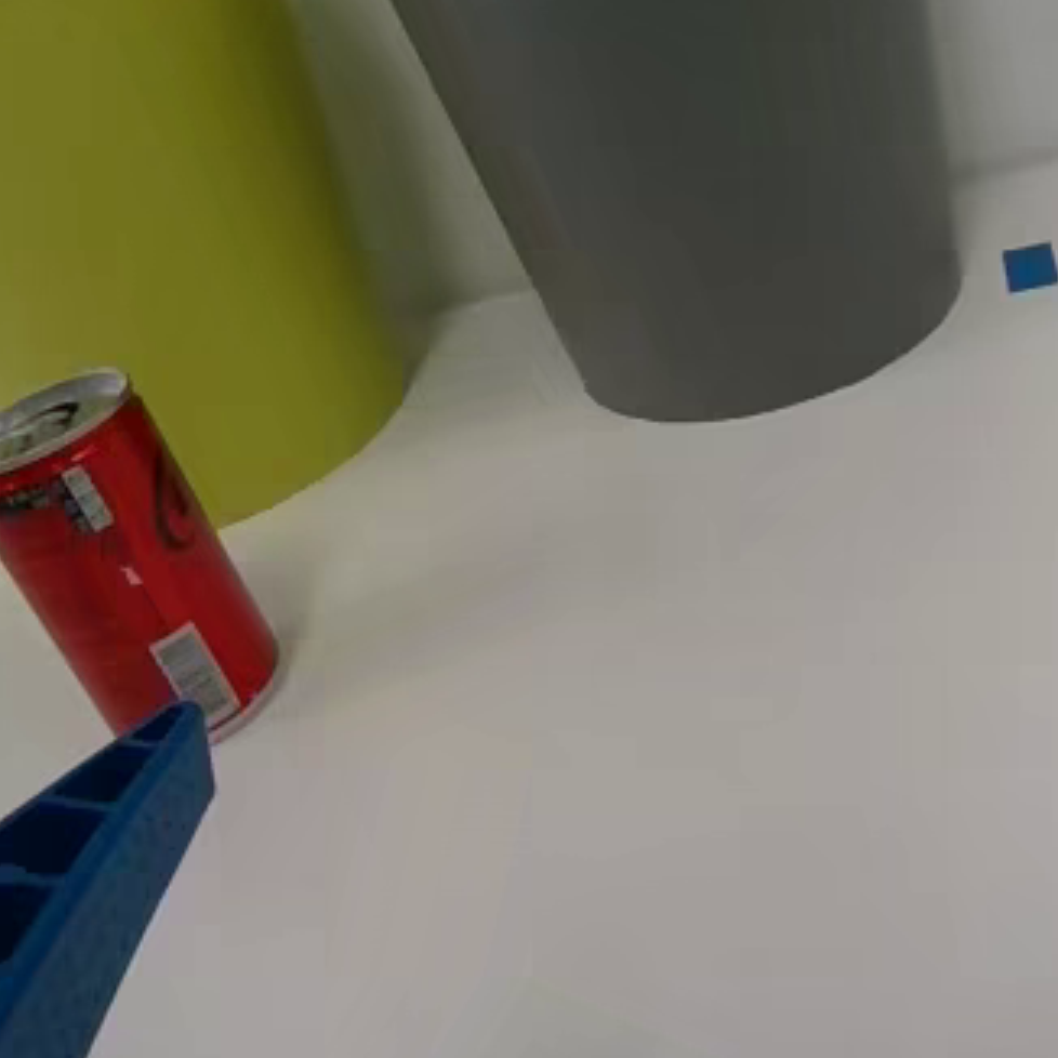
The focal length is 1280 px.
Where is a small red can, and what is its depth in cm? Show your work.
Pixel: (124, 566)
Endpoints: (16, 401), (236, 726)
Span in the image = √((236 - 16)² + (726 - 401)²) = 392 px
Real span ≈ 11.3 cm
Depth = focal length · real span / span in the image = 1280 · 11.3 / 392 = 36.9 cm
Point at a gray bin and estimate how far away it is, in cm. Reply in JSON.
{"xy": [692, 66], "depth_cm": 38.9}
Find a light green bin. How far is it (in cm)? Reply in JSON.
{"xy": [111, 176], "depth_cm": 43.4}
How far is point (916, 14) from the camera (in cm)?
43.3
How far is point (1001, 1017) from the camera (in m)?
0.23
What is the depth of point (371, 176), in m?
0.62
